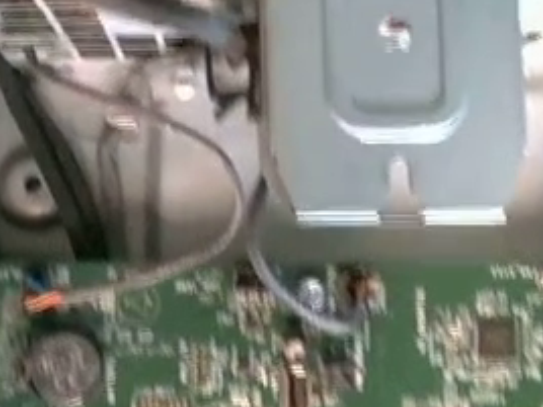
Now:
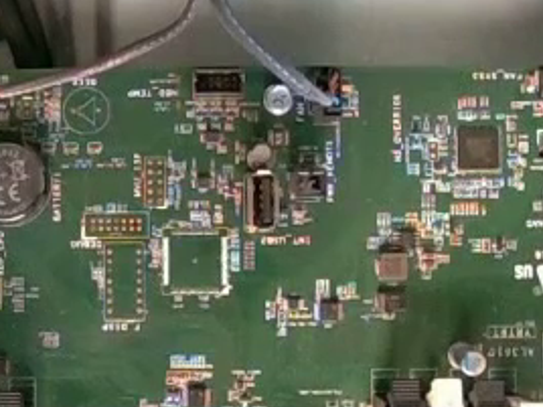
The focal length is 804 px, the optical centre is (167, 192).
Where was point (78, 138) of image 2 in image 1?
[130, 327]
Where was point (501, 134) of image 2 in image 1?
[518, 328]
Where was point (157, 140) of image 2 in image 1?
[201, 330]
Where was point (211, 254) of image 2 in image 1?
out of view
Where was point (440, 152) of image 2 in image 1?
[461, 343]
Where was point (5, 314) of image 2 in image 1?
out of view
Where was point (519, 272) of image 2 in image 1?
out of view
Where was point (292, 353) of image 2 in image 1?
out of view
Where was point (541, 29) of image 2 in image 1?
out of view
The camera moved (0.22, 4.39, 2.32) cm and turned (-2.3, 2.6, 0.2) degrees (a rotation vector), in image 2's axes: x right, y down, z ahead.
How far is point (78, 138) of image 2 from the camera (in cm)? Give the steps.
Match in image 1: (130, 327)
Lens distortion: small
With the camera's turn undone = (130, 327) rotated by (2.3, -2.6, -0.2) degrees = (94, 295)
Shift in y = 295 - 138 = 157 px
Pixels from centre = 295 - 192 = 103 px
Depth = (focal length × move down - pixels from centre × move ahead) / shift = (804 × 4.39 - 103 × 2.32) / 157 = (3529.56 - 238.96) / 157 = 3290.6 / 157 = 21.0 cm
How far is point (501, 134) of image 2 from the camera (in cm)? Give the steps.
Match in image 1: (518, 328)
Lens distortion: small
With the camera's turn undone = (518, 328) rotated by (2.3, -2.6, -0.2) degrees = (474, 292)
Shift in y = 292 - 134 = 158 px
Pixels from centre = 292 - 192 = 100 px
Depth = (focal length × move down - pixels from centre × move ahead) / shift = (804 × 4.39 - 100 × 2.32) / 158 = (3529.56 - 232) / 158 = 3297.56 / 158 = 20.9 cm
